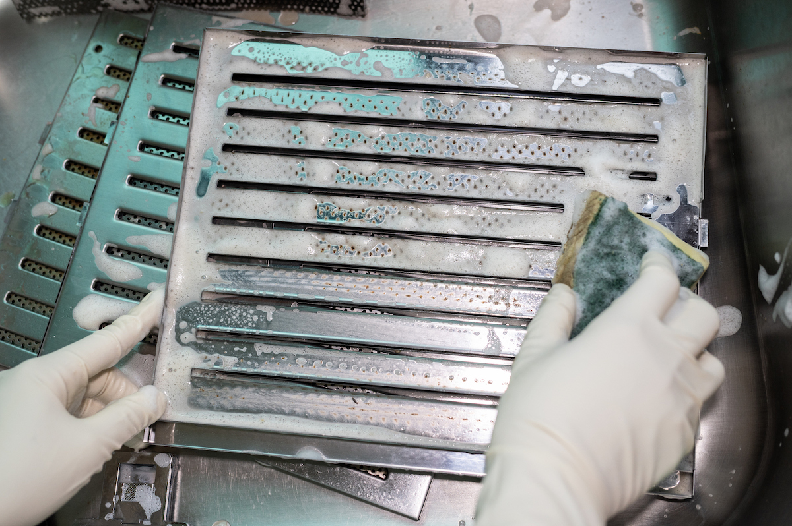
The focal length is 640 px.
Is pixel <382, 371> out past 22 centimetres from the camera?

Yes

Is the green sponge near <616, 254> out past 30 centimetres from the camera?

Yes

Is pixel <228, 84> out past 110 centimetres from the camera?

No

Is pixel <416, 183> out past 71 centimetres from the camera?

No

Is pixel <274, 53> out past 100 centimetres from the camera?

No

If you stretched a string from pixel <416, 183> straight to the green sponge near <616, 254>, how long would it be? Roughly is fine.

About 16 centimetres

